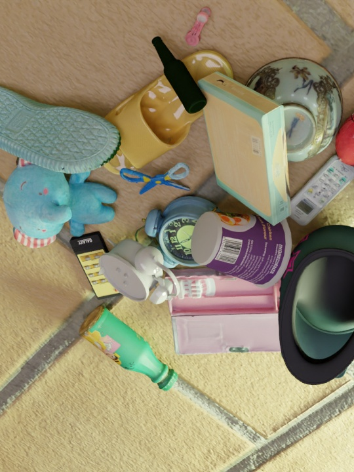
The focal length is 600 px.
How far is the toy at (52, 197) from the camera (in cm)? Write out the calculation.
Endpoints: (2, 197), (117, 197)
Physical size: about 18.8 cm
Size in the image = 117 - 2 = 115 px
Depth = focal length * physical size / size in the image = 600 * 18.8 / 115 = 98.1 cm
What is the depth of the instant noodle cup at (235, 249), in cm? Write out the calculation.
Endpoints: (191, 249), (291, 249)
Physical size: about 15.7 cm
Size in the image = 291 - 191 = 100 px
Depth = focal length * physical size / size in the image = 600 * 15.7 / 100 = 94.2 cm
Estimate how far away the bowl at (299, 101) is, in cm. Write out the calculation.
Endpoints: (270, 62), (320, 152)
Physical size: about 15.2 cm
Size in the image = sqrt((320 - 270)^2 + (152 - 62)^2) = 103 px
Depth = focal length * physical size / size in the image = 600 * 15.2 / 103 = 88.5 cm
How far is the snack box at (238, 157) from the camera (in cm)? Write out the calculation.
Endpoints: (235, 80), (261, 217)
Physical size: about 20.3 cm
Size in the image = sqrt((261 - 235)^2 + (217 - 80)^2) = 139 px
Depth = focal length * physical size / size in the image = 600 * 20.3 / 139 = 87.6 cm
